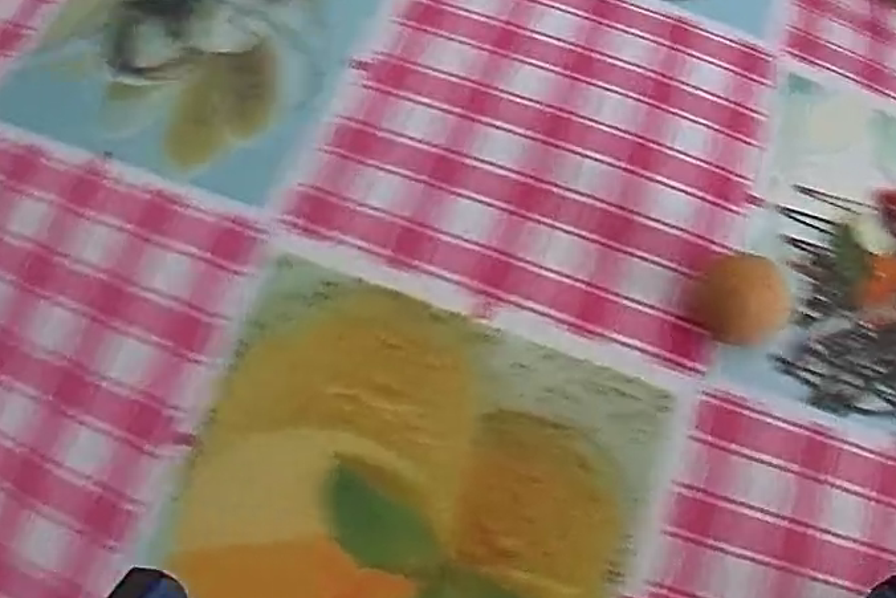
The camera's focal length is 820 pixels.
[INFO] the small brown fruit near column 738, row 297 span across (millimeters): 27
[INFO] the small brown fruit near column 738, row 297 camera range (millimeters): 205
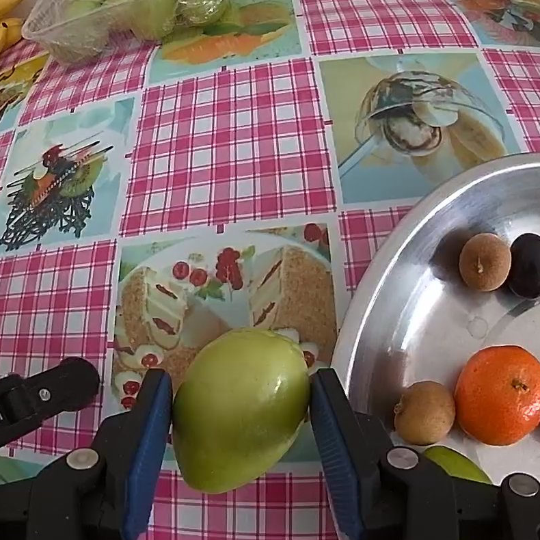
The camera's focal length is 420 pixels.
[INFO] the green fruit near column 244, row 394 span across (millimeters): 36
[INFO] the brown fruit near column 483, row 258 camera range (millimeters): 159
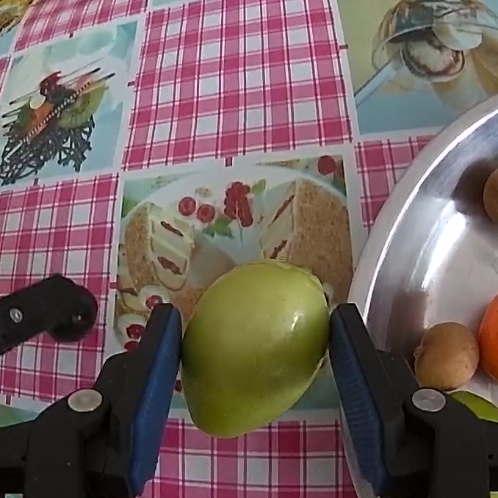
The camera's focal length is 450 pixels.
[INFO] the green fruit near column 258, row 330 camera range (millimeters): 108
